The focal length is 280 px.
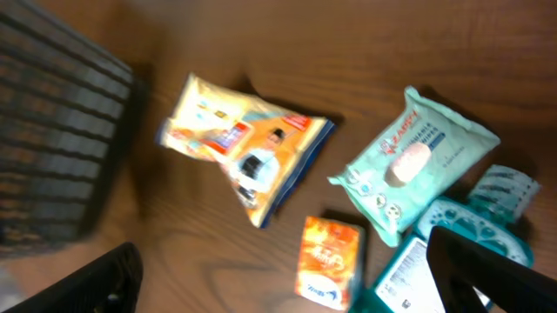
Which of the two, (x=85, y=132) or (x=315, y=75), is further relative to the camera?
(x=85, y=132)

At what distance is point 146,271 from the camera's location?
40.7cm

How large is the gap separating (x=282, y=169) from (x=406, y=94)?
0.135 meters

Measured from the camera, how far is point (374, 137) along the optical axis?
0.938 feet

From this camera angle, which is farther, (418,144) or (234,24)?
(234,24)

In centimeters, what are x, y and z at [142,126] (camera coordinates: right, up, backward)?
(-23.8, 5.1, -50.2)

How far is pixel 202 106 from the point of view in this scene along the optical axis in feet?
1.132

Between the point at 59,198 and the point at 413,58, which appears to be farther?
the point at 59,198

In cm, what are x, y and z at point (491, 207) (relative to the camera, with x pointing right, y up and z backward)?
(15.2, -3.7, -19.8)

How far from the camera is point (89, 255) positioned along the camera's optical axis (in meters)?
0.490

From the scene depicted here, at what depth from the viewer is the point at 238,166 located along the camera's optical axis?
29.1 cm

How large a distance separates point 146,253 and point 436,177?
1.295 ft

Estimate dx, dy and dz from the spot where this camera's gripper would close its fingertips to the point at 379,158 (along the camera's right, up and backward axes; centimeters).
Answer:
(8.9, 3.2, -14.8)

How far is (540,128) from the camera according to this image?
8.68 inches

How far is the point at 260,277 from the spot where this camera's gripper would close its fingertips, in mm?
241

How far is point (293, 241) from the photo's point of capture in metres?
0.303

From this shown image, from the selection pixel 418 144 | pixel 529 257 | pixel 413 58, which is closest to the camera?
pixel 529 257

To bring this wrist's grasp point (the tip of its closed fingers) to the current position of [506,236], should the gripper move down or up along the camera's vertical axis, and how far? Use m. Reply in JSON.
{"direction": "down", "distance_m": 0.020}

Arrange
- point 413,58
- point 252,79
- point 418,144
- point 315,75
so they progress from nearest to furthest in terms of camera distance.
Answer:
point 418,144 → point 413,58 → point 315,75 → point 252,79

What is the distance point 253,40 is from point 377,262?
33.2 cm

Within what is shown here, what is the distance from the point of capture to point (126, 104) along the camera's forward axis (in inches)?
19.04

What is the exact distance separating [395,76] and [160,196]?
0.362 meters

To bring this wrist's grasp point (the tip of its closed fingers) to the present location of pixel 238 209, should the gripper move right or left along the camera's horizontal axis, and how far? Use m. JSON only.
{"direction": "left", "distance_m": 0.047}

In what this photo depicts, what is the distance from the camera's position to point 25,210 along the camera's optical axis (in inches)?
15.59

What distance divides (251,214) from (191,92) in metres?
0.162

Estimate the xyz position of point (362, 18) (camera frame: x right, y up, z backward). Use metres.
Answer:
(0.101, 0.159, -0.327)

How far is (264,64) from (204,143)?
144 mm
